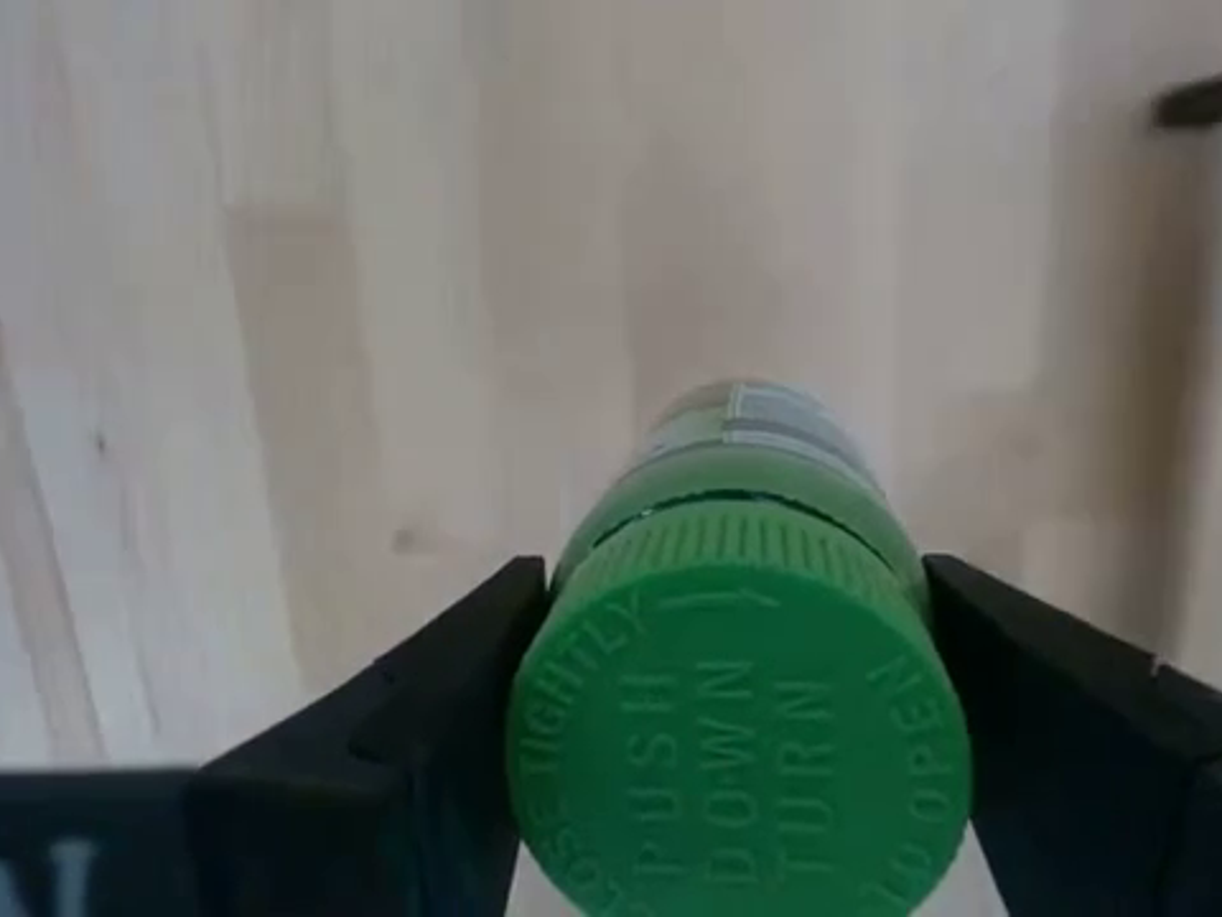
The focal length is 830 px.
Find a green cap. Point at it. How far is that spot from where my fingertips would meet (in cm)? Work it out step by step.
Where the fingertips would meet: at (717, 597), depth ≈ 10.9 cm
Green cap: at (731, 714), depth ≈ 7.5 cm
Ahead = object depth − fingertip depth = 7.5 − 10.9 = -3.4 cm
Right of the fingertips ≈ -0.2 cm
Down from the fingertips ≈ 0.5 cm
Straight-line distance = √(ahead² + right² + down²) = √((-3.4)² + (-0.2)² + 0.5²) = 3.4 cm
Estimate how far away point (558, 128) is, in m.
0.27
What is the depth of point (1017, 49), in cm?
25.7
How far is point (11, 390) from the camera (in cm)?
30.7
